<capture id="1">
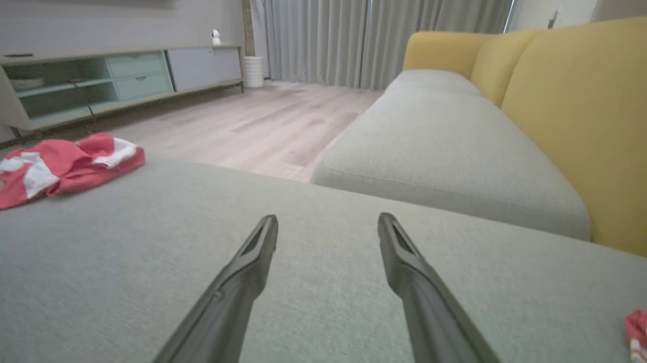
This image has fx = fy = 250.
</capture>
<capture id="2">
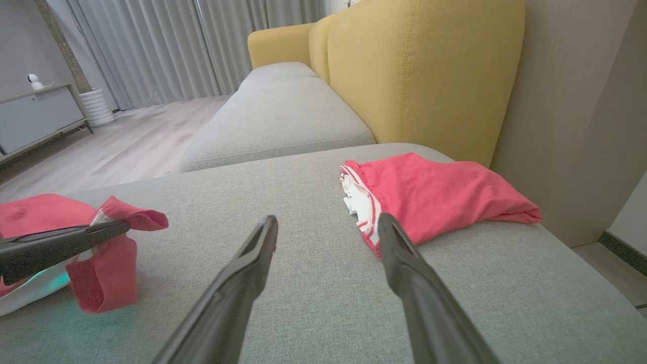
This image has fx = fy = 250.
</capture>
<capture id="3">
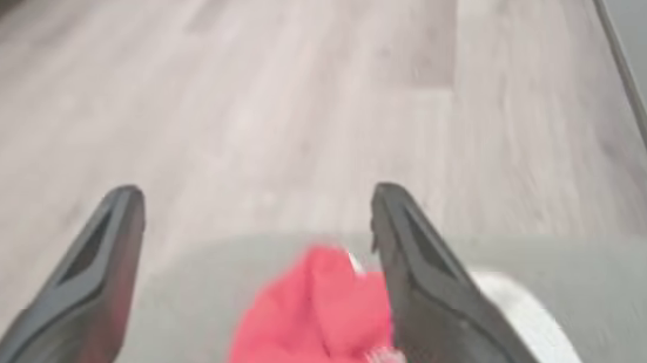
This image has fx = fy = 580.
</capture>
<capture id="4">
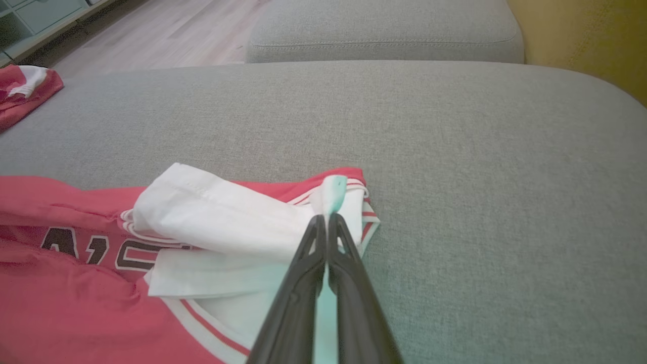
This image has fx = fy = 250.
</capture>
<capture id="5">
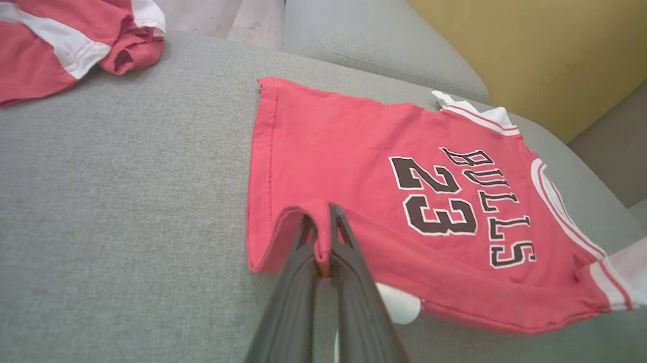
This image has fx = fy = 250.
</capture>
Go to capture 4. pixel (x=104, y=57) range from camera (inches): 57
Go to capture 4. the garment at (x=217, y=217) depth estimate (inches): 5
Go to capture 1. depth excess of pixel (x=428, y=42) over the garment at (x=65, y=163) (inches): 74
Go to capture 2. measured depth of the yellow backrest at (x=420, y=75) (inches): 21
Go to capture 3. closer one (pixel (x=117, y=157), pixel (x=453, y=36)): pixel (x=117, y=157)
